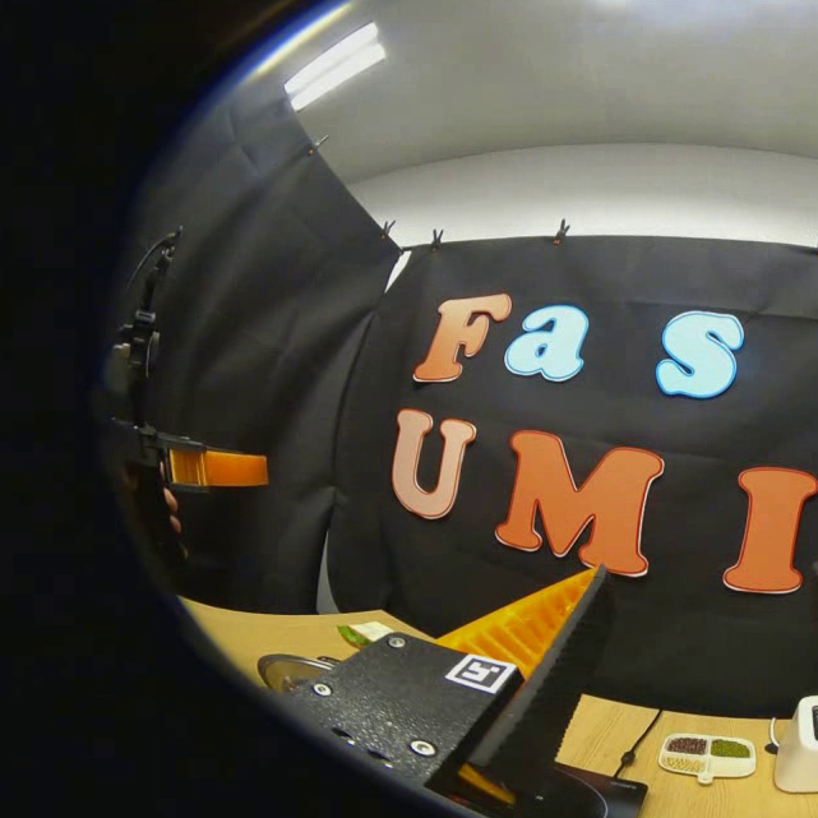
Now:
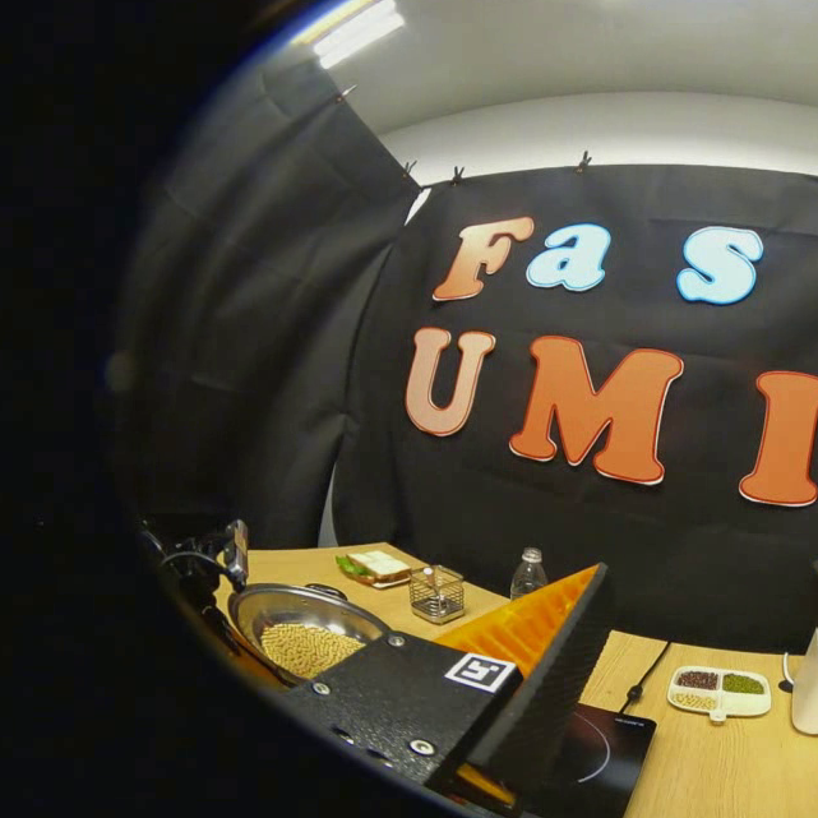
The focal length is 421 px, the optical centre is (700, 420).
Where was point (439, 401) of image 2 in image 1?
[425, 485]
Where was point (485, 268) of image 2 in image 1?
[464, 350]
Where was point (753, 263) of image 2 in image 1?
[733, 352]
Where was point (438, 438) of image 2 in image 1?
[426, 520]
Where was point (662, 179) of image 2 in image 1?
[640, 255]
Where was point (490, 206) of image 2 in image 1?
[468, 278]
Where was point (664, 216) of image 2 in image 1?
[642, 298]
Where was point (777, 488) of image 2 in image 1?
[761, 577]
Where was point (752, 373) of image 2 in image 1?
[734, 469]
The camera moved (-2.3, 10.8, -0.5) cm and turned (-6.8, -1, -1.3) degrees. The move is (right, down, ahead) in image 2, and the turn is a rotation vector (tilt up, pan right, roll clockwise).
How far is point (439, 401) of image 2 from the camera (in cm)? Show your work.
In image 1: (425, 485)
Lens distortion: too large to triangulate
Depth by eye ≈ 83.8 cm
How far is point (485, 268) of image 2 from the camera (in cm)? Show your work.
In image 1: (464, 350)
Lens distortion: too large to triangulate
Depth by eye ≈ 85.7 cm
